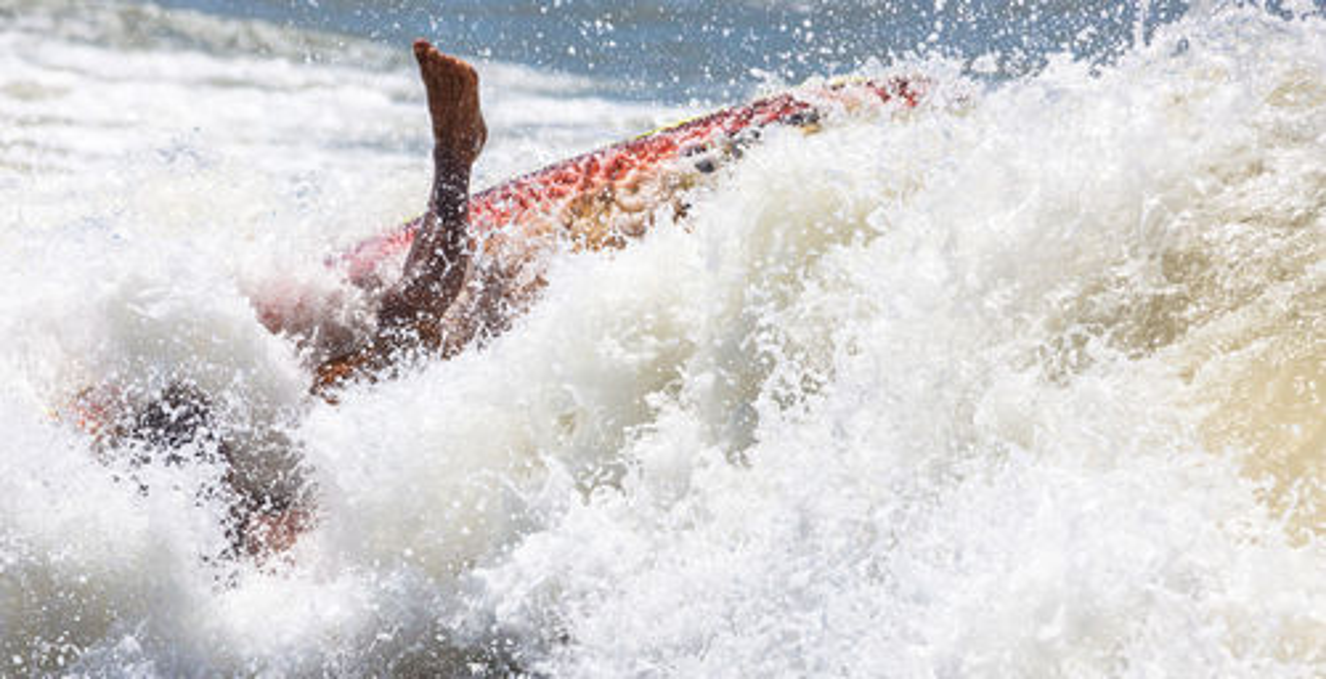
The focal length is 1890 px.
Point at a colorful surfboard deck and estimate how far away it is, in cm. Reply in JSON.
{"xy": [629, 176], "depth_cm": 349.5}
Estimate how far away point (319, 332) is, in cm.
328.2
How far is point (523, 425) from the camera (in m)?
2.953
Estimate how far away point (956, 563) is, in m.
2.537
